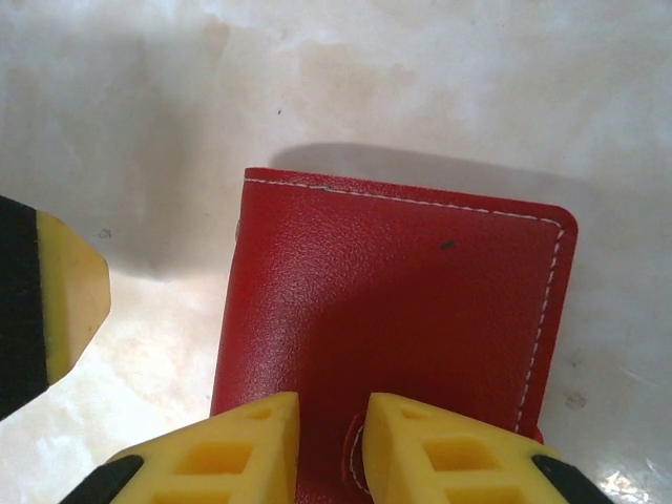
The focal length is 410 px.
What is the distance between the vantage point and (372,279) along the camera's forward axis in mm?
91

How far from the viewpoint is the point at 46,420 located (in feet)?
0.486

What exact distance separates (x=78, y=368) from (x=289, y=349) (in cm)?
9.3

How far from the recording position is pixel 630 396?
8.9 centimetres

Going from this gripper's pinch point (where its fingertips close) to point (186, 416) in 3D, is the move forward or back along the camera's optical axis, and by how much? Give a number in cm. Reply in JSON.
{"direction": "forward", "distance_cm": 3.5}

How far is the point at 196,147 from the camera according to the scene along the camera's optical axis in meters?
0.124

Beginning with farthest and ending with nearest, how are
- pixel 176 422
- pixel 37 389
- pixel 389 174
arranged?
pixel 176 422 > pixel 389 174 > pixel 37 389

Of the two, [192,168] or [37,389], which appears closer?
[37,389]

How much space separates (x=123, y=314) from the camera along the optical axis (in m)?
0.135

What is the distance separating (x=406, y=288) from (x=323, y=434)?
3.9cm

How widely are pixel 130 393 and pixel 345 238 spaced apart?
9.5 centimetres

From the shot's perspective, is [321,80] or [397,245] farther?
[321,80]

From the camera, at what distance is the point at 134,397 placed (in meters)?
0.134

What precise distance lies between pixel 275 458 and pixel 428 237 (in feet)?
0.170

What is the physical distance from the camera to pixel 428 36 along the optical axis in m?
0.101

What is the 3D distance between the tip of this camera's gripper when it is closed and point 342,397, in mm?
3

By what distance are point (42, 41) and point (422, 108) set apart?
137 millimetres

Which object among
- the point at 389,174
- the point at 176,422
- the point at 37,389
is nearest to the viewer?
the point at 37,389

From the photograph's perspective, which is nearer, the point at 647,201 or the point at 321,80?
the point at 647,201

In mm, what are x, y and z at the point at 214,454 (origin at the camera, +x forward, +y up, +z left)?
(71, -34, 21)

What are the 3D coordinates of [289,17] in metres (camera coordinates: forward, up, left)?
(0.113, 0.066, 0.013)

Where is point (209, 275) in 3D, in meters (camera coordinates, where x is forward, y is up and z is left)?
(0.124, -0.006, 0.038)

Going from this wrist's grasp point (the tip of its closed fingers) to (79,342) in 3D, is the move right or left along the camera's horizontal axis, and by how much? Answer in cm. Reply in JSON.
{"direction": "left", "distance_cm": 5.8}

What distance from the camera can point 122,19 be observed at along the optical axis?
5.19 inches

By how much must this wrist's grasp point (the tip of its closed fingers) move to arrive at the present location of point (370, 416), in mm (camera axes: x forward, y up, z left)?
(-4, 1, -7)

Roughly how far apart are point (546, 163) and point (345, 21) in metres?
0.062

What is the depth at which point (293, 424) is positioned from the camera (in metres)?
0.083
